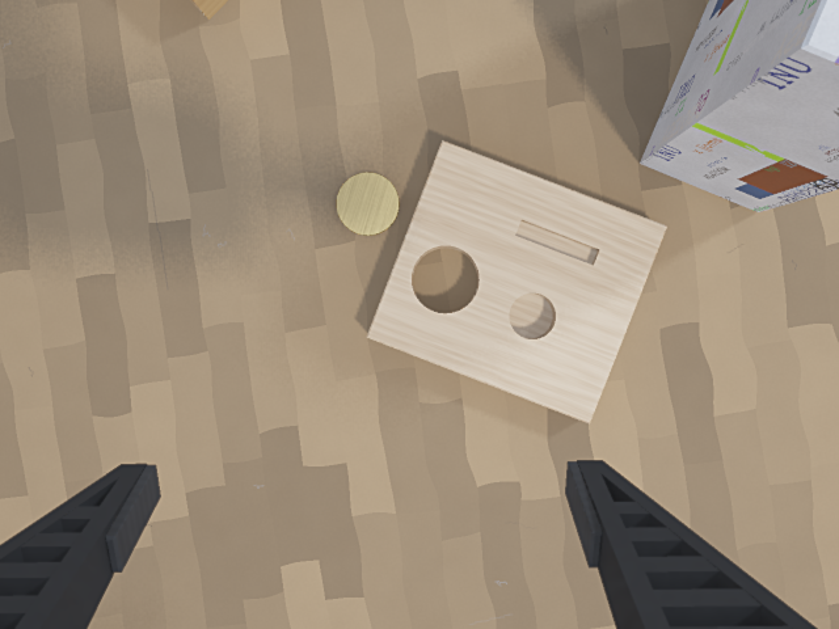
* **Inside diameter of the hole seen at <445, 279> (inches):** 0.9 in
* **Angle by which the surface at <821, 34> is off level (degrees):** 1 deg
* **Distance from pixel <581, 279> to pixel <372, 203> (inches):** 3.0 in
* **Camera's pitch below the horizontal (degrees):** 88 deg
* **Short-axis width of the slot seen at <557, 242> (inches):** 0.2 in
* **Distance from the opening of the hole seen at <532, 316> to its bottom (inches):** 0.3 in
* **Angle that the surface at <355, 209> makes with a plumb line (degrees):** 90 deg
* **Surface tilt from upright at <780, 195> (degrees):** 0 deg
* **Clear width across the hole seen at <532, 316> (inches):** 0.6 in
